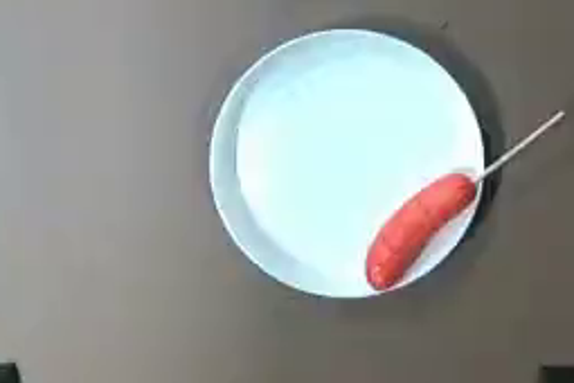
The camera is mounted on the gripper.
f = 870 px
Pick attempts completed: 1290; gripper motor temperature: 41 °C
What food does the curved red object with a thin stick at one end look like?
A sausage
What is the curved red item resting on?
A round, pale plate
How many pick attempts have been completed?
1290 attempts
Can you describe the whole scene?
A round, pale bluish-white plate sits on a plain grey-brown surface. A red sausage on a thin stick lies at its lower right edge, with the stick poking out past the rim. Small dark shapes show in the two bottom corners of the view.
How wide does the plate at (x=309, y=145) measure? Give it in inches. Roughly is fine. Number only.
7
